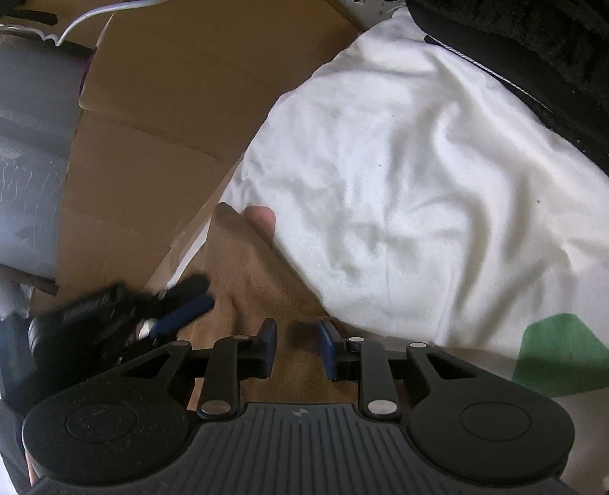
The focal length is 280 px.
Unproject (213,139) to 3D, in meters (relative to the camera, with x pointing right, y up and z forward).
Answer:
(-0.108, 0.143, 0.307)

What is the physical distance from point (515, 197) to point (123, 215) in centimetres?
47.6

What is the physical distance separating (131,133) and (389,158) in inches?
11.53

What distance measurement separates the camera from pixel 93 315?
0.150m

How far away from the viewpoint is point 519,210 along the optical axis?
0.312ft

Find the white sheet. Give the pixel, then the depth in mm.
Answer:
(419, 171), 138 mm

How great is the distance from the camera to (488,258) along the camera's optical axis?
4.02 inches

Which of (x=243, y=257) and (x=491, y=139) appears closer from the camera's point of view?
(x=491, y=139)

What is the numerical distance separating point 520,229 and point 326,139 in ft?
0.468

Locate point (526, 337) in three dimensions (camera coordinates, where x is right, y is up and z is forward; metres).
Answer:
(0.085, -0.030, 0.079)

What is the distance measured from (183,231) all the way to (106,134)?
210 mm

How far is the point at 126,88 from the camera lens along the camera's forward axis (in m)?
0.212

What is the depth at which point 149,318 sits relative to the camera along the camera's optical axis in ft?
0.626

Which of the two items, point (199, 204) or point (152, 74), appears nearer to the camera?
point (152, 74)

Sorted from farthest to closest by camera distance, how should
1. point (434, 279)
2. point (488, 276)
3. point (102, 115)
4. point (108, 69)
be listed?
1. point (102, 115)
2. point (108, 69)
3. point (434, 279)
4. point (488, 276)

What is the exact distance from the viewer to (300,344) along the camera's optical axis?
0.150 meters

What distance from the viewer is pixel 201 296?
20.3cm

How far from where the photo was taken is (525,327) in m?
0.079
